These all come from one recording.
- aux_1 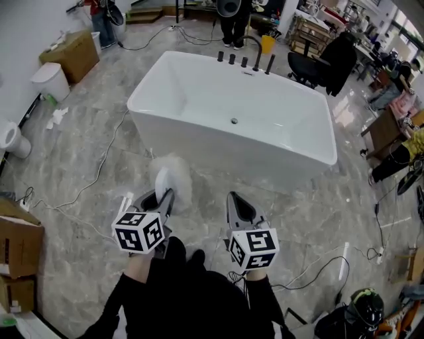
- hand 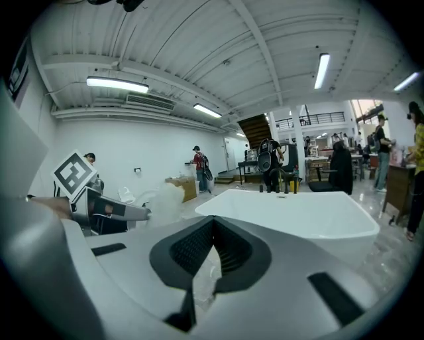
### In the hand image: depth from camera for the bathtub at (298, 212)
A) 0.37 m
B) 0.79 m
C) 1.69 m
B

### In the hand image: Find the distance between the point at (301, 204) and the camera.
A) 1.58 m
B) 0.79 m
B

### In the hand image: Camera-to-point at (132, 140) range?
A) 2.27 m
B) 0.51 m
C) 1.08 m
A

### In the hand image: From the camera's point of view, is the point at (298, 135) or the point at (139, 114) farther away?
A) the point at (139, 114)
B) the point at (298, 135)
B

